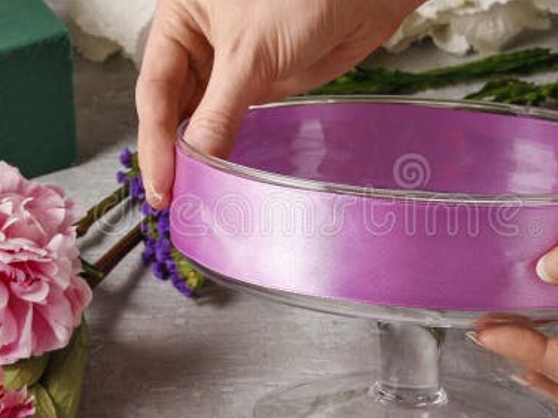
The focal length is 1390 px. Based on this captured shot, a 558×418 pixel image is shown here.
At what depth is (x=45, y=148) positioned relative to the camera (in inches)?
49.4

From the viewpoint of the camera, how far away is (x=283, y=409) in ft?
3.16

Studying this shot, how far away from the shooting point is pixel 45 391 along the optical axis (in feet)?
2.90

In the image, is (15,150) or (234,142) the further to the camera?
(15,150)

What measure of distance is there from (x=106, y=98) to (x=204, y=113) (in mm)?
519

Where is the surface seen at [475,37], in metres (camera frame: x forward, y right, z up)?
(1.38, 0.20, 0.17)

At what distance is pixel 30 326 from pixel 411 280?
9.7 inches

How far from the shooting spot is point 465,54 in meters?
1.41

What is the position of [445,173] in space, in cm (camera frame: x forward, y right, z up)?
(101, 12, 3)

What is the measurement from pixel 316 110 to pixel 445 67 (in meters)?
0.39

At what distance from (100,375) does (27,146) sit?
31 cm

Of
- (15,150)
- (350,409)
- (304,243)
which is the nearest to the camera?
(304,243)

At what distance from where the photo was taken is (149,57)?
0.93m

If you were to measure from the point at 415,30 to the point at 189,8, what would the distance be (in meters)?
0.51

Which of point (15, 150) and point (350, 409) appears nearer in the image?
point (350, 409)

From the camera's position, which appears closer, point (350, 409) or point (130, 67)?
point (350, 409)

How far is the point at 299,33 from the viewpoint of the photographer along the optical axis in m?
0.94

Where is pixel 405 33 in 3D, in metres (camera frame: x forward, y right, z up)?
(1.40, 0.13, 0.18)

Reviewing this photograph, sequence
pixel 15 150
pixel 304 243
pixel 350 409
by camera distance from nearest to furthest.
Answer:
pixel 304 243
pixel 350 409
pixel 15 150

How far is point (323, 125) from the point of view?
3.24 feet

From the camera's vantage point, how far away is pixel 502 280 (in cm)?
76

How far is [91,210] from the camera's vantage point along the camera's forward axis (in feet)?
3.65

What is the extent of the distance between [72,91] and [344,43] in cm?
32
